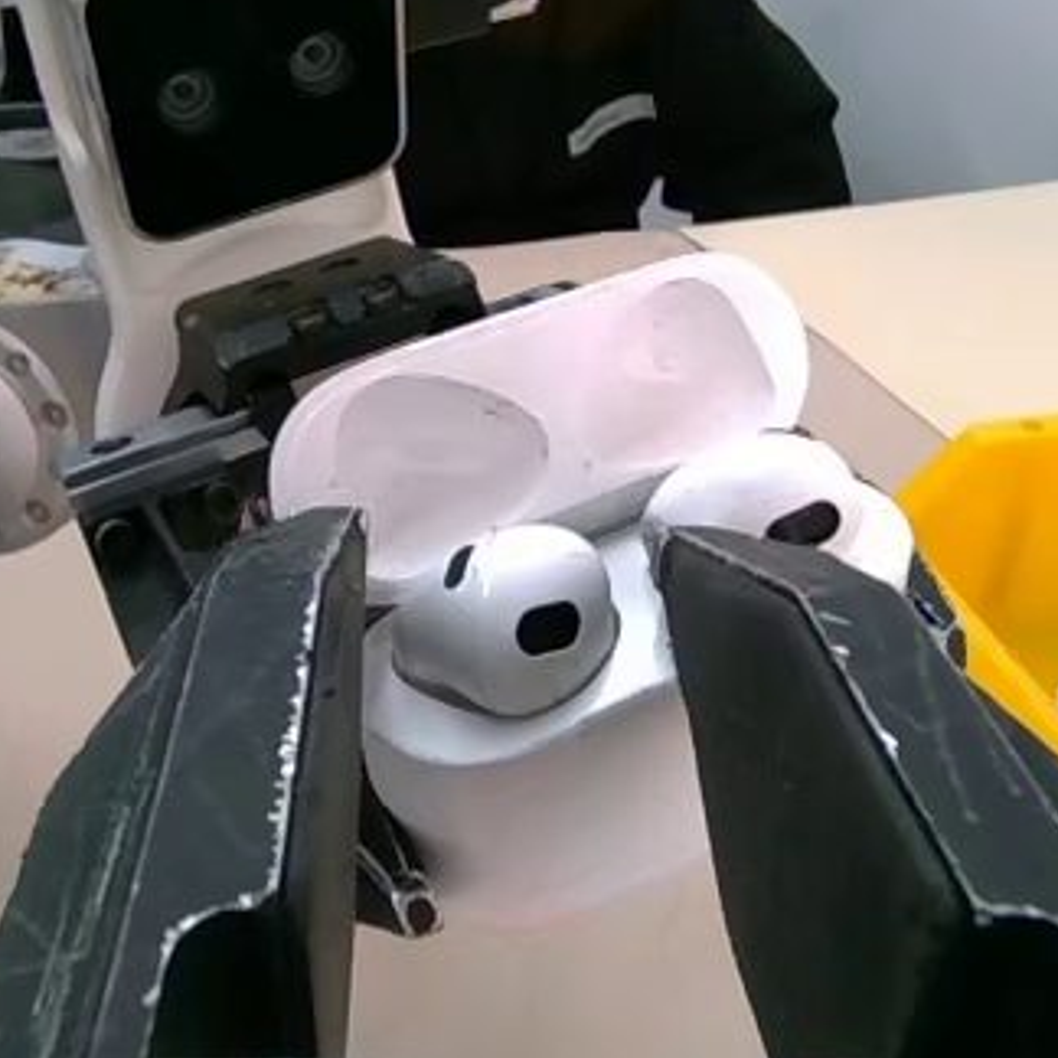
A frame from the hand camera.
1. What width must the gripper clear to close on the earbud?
I'd put it at 18mm.
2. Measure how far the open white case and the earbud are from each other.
roughly 18mm
